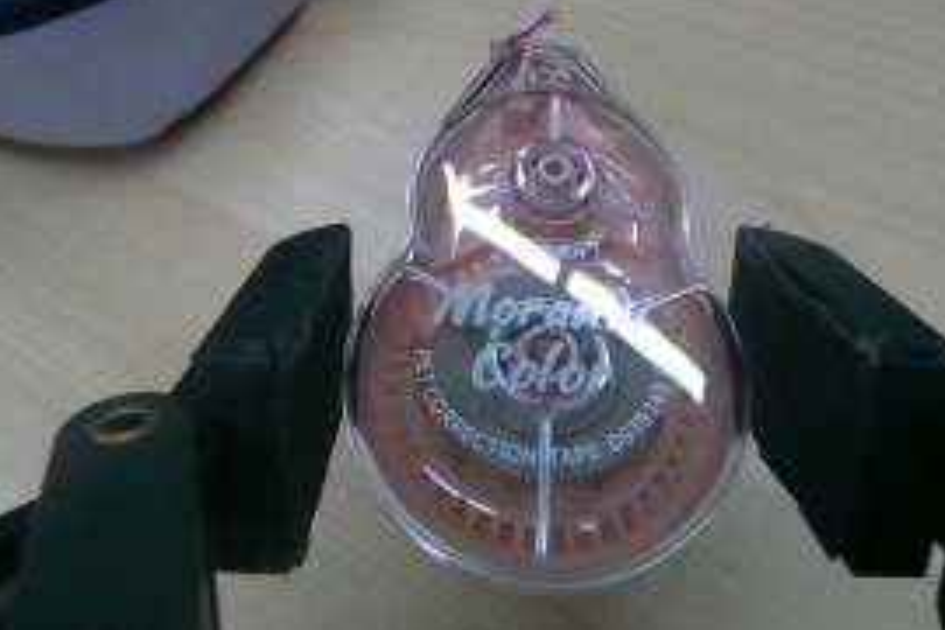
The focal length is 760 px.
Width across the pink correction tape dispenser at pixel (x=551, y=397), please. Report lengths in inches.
~2 inches.
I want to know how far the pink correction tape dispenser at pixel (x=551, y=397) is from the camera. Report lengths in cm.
~8 centimeters.
